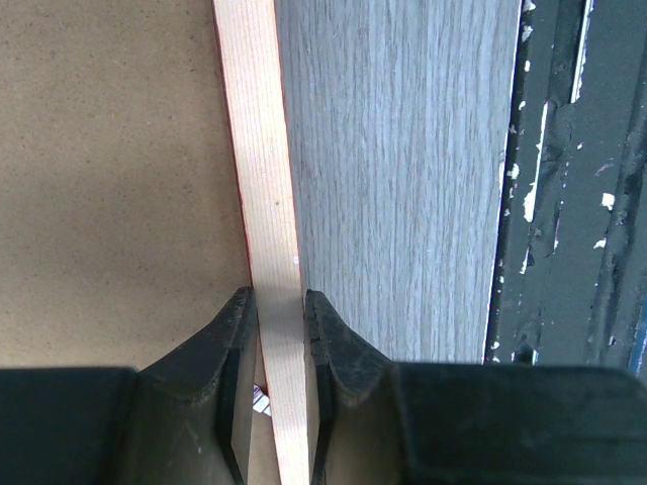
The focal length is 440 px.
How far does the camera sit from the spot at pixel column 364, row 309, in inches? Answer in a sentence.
The z-distance from the camera to the spot at pixel column 364, row 309 is 6.6 in.
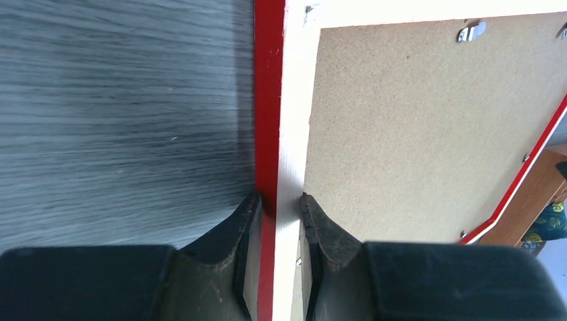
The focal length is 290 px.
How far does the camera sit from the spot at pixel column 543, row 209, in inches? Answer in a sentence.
The z-distance from the camera to the spot at pixel column 543, row 209 is 19.8 in.
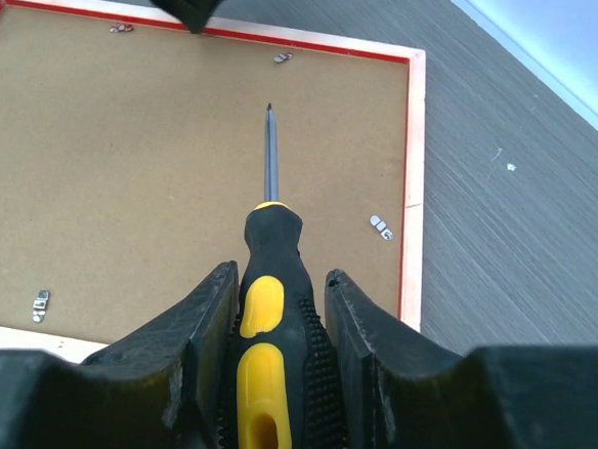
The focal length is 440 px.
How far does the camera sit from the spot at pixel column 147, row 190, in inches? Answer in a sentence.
The z-distance from the camera to the spot at pixel column 147, row 190 is 14.1 in.
